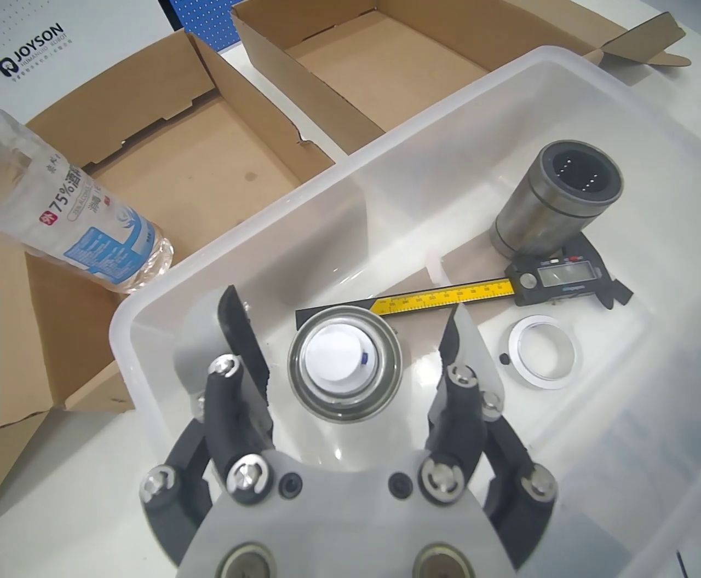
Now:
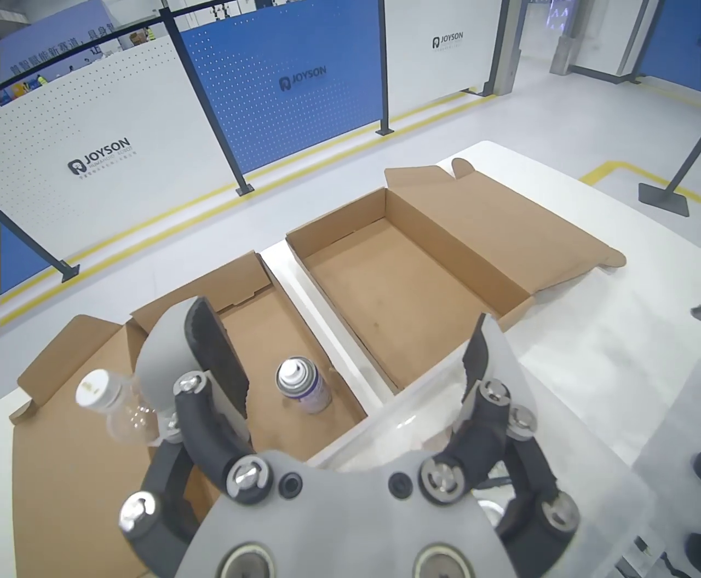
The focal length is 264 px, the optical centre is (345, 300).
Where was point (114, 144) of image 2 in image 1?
[44, 33]
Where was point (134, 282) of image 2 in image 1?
hidden
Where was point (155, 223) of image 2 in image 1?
hidden
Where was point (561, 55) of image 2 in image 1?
out of view
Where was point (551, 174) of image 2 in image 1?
out of view
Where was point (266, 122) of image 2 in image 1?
out of view
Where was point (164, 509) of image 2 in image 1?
on the gripper
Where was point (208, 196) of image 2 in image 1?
hidden
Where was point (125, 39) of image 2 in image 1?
out of view
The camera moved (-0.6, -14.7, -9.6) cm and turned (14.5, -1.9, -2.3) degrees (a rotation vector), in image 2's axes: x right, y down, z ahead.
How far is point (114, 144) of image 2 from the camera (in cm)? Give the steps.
Match in image 1: (44, 33)
Lens distortion: too large to triangulate
Estimated depth ~ 160.8 cm
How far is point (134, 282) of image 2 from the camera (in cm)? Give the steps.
Match in image 1: hidden, so can't triangulate
Estimated depth ~ 174.2 cm
